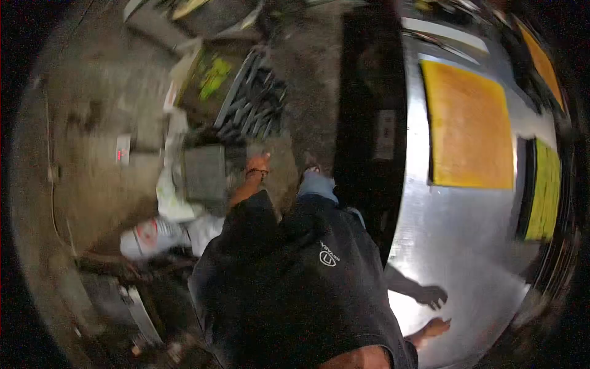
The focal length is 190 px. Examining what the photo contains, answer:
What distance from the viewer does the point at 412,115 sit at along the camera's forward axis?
1.618 ft

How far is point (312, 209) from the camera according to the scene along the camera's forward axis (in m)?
0.578

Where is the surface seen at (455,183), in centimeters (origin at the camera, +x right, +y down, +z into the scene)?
(48.5, -0.1, 43.8)

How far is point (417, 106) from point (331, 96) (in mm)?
802

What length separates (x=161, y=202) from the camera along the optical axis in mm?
1441

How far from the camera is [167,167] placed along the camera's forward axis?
1500mm

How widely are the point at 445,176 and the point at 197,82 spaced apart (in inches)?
49.70

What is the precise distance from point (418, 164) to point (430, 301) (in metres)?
0.523

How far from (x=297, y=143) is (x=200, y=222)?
43.28 inches

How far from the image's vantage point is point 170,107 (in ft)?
4.723

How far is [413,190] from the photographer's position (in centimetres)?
50.2

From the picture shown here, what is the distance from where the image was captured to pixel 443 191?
46.8cm

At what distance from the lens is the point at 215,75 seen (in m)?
0.869

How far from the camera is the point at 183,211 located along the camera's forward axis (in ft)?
4.979

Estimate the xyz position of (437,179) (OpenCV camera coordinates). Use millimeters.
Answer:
(416, -14, 456)

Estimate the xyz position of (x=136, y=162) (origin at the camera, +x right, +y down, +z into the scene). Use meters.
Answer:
(-1.636, -0.213, 1.368)

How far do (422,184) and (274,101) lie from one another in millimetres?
1069
